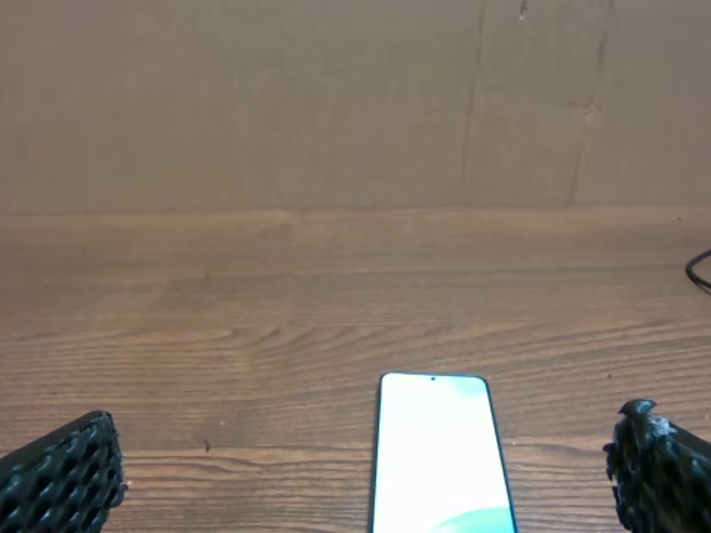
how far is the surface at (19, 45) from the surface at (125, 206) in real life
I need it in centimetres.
20 cm

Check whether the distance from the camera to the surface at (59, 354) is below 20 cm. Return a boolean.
False

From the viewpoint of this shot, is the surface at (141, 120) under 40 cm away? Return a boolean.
False

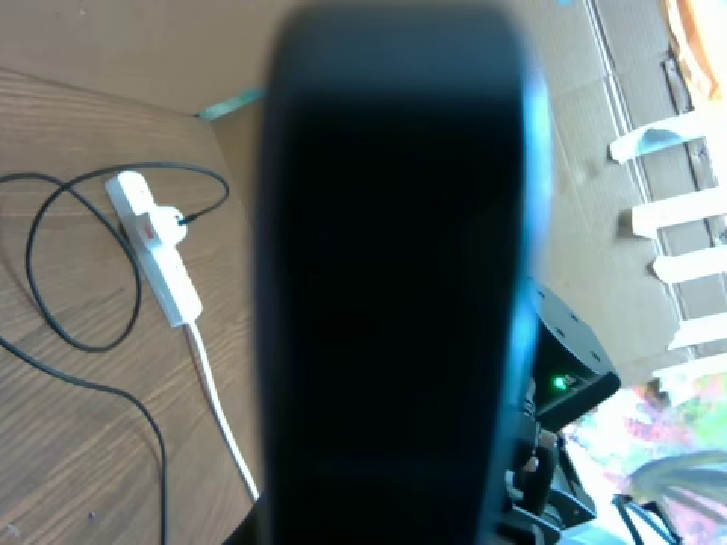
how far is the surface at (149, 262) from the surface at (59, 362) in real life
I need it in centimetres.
19 cm

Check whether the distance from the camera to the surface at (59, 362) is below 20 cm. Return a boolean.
False

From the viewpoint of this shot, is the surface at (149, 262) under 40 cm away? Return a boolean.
False

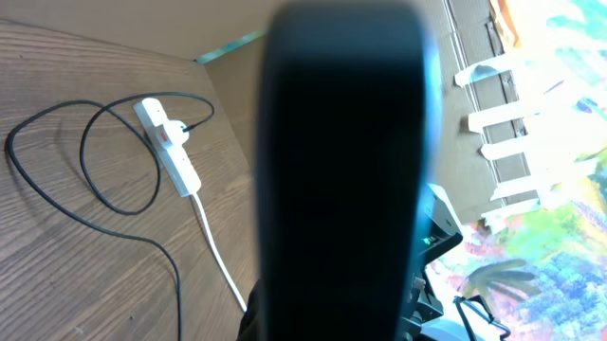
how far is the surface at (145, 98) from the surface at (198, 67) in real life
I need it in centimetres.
37 cm

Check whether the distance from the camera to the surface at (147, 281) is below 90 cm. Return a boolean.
True

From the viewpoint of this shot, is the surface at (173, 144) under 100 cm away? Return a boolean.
True

